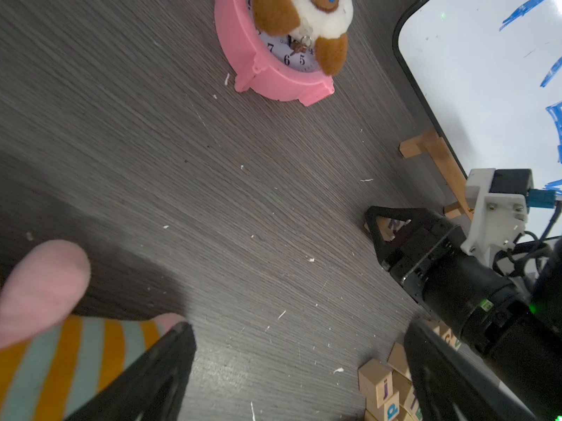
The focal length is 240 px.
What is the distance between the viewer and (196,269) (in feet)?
0.629

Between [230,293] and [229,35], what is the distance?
0.191 meters

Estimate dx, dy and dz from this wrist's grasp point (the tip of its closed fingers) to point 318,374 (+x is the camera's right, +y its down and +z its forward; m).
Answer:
(0.036, 0.121, 0.165)

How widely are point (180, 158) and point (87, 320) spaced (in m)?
0.108

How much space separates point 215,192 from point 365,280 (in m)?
0.210

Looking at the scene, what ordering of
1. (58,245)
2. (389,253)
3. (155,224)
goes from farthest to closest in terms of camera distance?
1. (389,253)
2. (155,224)
3. (58,245)

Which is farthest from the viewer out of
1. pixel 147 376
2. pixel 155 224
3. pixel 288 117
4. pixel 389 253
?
pixel 288 117

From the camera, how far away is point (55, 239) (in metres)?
0.151

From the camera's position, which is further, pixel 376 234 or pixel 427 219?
pixel 376 234

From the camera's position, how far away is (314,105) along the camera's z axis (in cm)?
23.9

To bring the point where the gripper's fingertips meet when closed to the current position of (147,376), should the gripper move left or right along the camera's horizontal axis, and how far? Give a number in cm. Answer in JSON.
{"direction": "left", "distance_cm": 4.4}

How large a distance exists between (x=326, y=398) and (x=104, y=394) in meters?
0.274

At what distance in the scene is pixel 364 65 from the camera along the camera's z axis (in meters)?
0.273

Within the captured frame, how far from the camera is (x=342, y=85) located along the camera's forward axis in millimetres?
258

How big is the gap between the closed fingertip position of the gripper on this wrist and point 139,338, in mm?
92

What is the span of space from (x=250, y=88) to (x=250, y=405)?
267mm

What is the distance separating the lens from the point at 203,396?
0.656ft

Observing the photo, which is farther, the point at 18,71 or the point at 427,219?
the point at 427,219

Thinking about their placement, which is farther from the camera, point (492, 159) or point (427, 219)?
point (492, 159)

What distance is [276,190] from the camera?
0.733 feet

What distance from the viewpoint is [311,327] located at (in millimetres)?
253

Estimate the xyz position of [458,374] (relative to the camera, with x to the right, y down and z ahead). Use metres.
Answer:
(0.050, 0.043, 0.065)

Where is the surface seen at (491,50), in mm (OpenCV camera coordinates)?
(196, -140, 205)

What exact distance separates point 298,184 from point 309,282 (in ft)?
0.320

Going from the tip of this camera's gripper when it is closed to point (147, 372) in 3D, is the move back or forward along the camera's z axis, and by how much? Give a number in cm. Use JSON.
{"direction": "back", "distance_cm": 2.4}

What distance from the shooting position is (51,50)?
144 millimetres

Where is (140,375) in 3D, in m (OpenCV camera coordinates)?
(-0.040, 0.044, 0.070)
